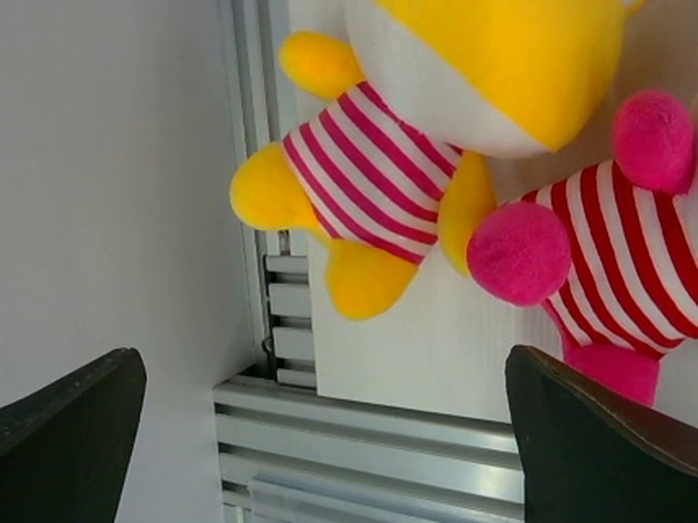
Q1. If I drew a straight line from the point at (155, 158) to the point at (398, 222), how long would it be in meters?
A1. 0.178 m

Q2. If I drew a straight line from the point at (457, 165) to the point at (39, 106), how long would it be in meters?
A2. 0.206 m

Q3. If I drew a straight line from the point at (64, 30) to the point at (66, 175), how long would it be in meters?
A3. 0.074 m

Q4. How far is the point at (398, 222) from where the picture was taken in meters?
A4. 0.279 m

Q5. Checking: how far is the point at (671, 35) from my camera right now in meters?
A5. 0.275 m

Q6. Estimate how far from the lens the point at (66, 175) is. Use meters.
A6. 0.326 m

